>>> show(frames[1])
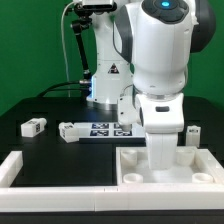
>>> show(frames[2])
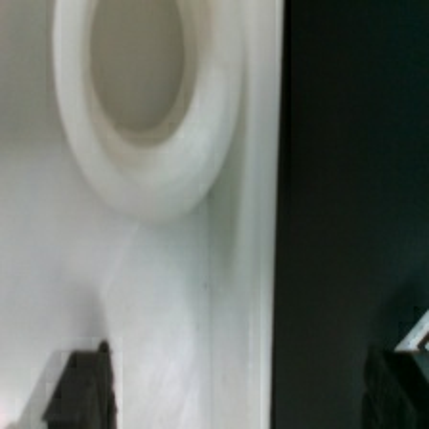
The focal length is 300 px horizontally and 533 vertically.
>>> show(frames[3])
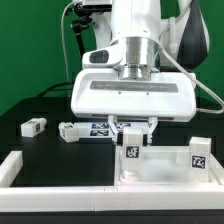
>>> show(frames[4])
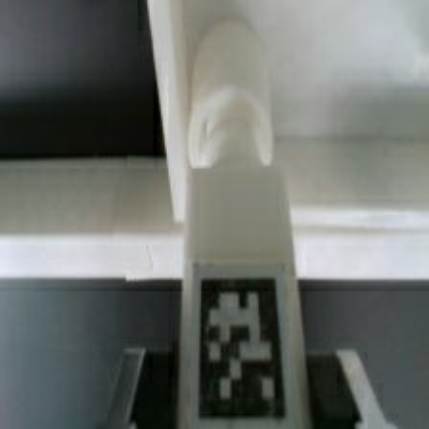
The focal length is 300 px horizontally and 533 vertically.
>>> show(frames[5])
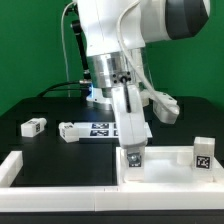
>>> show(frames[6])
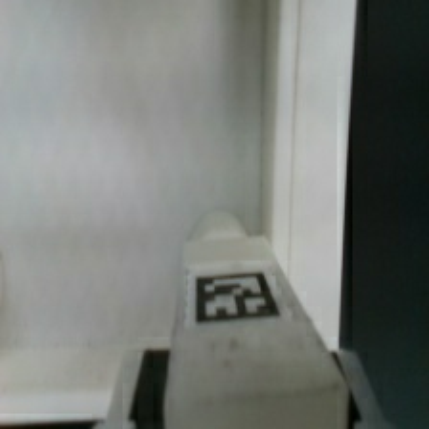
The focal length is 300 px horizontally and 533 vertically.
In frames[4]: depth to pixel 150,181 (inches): 6.1
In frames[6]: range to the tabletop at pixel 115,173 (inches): 5.4
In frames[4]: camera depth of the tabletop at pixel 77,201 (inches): 6.1
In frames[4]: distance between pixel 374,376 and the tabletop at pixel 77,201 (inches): 9.9
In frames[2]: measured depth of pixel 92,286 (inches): 3.4
